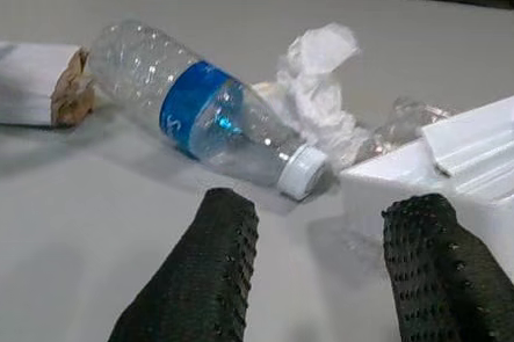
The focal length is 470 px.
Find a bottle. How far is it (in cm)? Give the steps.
Position in the image: (179, 96)
Endpoints: (182, 149), (229, 75)
Span in the image = sqrt((229 - 182)^2 + (149 - 75)^2) = 88 px
Real span ≈ 4.9 cm
Distance = focal length * real span / span in the image = 470 * 4.9 / 88 = 26.2 cm
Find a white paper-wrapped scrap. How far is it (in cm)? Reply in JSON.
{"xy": [31, 85], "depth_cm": 27.2}
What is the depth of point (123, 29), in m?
0.277
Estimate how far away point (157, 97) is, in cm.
26.4
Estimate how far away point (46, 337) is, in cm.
16.6
